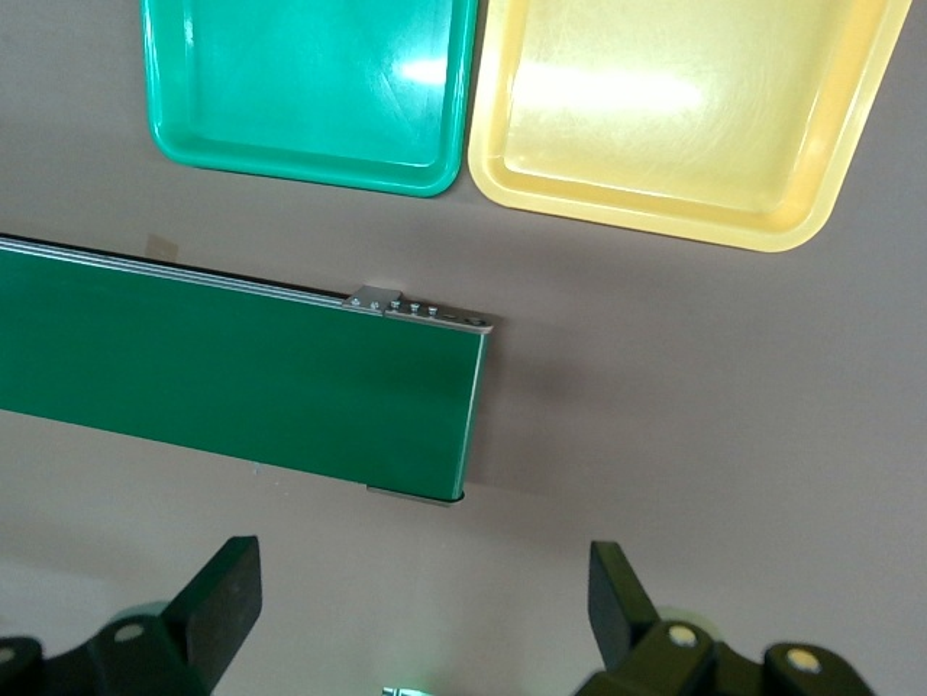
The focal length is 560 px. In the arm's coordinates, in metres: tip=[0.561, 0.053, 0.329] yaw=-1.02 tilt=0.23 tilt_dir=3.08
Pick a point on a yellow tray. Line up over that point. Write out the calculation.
Yellow tray: at (703, 119)
Spot straight below the gripper: (502, 302)
Offset right in the image ~ 0.148 m
Offset up in the image ~ 0.142 m
Image right, in the arm's axes = (cos(yaw), sin(yaw)) = (cos(-1.02), sin(-1.02)) = (0.523, -0.852)
Image up, in the arm's axes = (-sin(yaw), cos(yaw)) = (0.852, 0.523)
Move = offset right * image right + offset up * image up = 0.148 * (0.523, -0.852) + 0.142 * (0.852, 0.523) = (0.198, -0.052) m
Goal = tip + move = (0.561, 0.053) + (0.198, -0.052) = (0.759, 0.001) m
Distance to move = sqrt(0.198**2 + (-0.052)**2) = 0.205 m
Lined up to begin with (within 0.02 m)? 0.205 >= 0.02, so no
